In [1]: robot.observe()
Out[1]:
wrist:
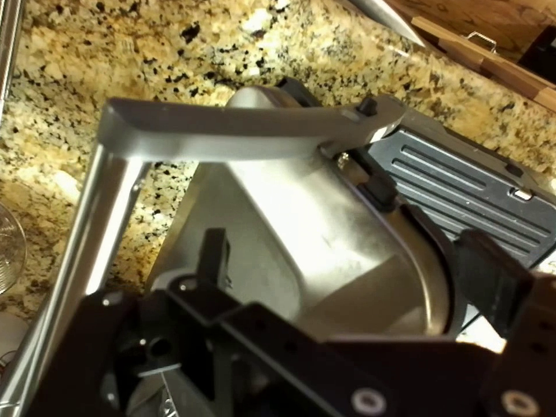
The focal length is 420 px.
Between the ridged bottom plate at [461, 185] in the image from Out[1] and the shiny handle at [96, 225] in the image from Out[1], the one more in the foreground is the shiny handle.
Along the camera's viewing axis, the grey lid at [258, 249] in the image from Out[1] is 0.270 m out.
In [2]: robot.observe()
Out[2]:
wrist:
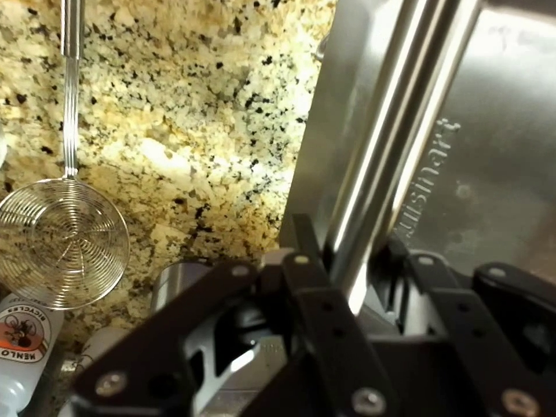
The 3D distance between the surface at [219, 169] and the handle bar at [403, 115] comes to 0.354 m.
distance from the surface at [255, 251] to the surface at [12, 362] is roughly 0.278 m
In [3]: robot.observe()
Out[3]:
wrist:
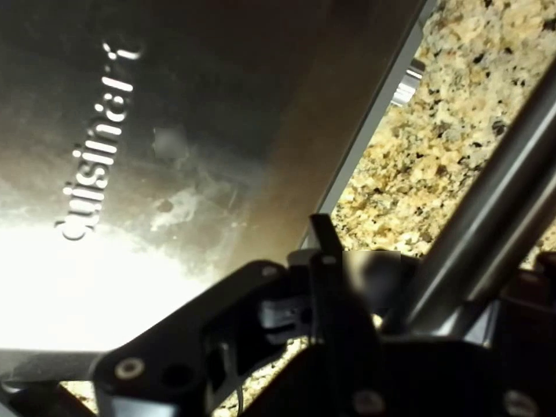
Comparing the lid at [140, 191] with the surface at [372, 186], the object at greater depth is the surface at [372, 186].
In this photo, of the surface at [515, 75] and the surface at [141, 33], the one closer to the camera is the surface at [141, 33].
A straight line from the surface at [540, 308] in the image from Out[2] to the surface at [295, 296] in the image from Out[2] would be 0.062 m long.
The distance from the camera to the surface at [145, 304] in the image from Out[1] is 0.112 m.
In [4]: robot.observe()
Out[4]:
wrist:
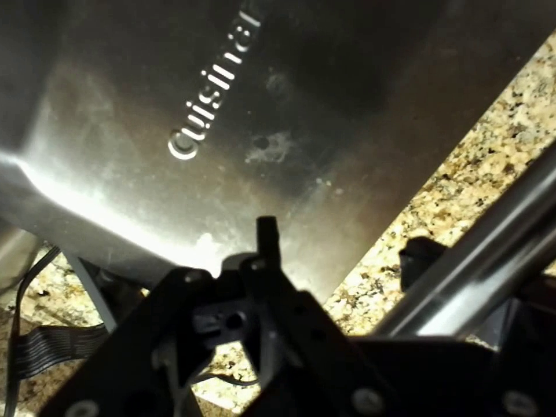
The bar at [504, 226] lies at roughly 0.115 m from the camera.
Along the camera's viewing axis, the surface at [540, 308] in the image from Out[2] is 0.108 m out.
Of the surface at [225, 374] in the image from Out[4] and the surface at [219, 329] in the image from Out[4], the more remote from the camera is the surface at [225, 374] in the image from Out[4].
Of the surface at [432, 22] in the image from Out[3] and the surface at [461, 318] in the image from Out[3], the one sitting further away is the surface at [432, 22] in the image from Out[3].
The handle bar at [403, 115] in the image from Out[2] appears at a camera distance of 0.120 m.
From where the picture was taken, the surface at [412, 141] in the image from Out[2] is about 0.123 m away.
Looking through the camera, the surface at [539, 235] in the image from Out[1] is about 0.435 m away.
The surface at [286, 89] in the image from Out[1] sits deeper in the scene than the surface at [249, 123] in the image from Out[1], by 0.151 m.
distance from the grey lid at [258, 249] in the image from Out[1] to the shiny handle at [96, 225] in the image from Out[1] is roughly 0.129 m
